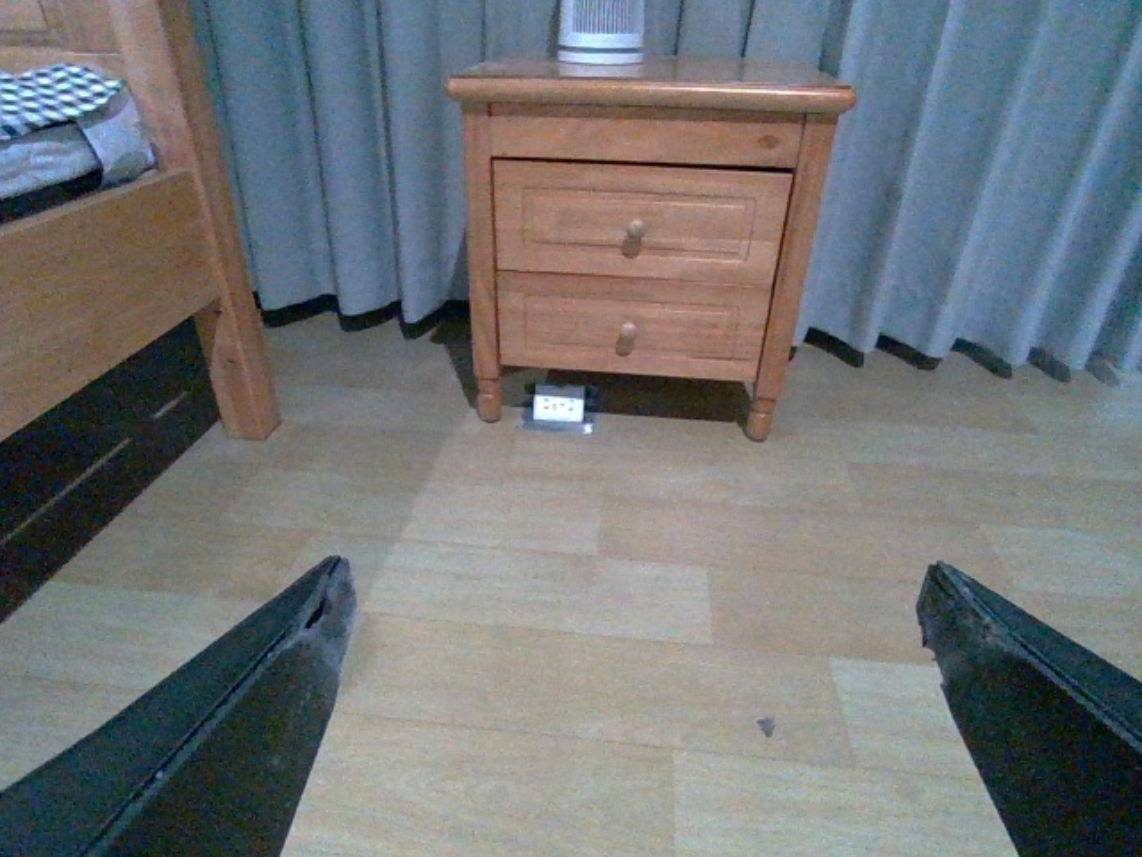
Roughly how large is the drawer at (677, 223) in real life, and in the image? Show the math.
True size: about 36.8 cm
Edge pixels: (497, 210), (781, 231)
Apparent size = sqrt((781 - 497)^2 + (231 - 210)^2) = 285 px
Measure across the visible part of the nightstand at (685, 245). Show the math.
True size: about 44.2 cm
Edge pixels: (468, 229), (808, 254)
Apparent size = sqrt((808 - 468)^2 + (254 - 229)^2) = 341 px
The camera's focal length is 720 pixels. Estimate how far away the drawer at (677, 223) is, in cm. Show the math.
Depth = focal length * true size / apparent size = 720 * 36.8 / 285 = 93.0 cm
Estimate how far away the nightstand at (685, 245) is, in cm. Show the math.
Depth = focal length * true size / apparent size = 720 * 44.2 / 341 = 93.3 cm
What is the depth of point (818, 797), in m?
0.615
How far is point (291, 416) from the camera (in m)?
1.136
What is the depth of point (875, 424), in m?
1.170
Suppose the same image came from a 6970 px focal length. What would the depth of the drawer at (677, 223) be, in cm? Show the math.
Depth = focal length * true size / apparent size = 6970 * 36.8 / 285 = 900.0 cm
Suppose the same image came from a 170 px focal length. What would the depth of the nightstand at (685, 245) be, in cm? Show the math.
Depth = focal length * true size / apparent size = 170 * 44.2 / 341 = 22.0 cm
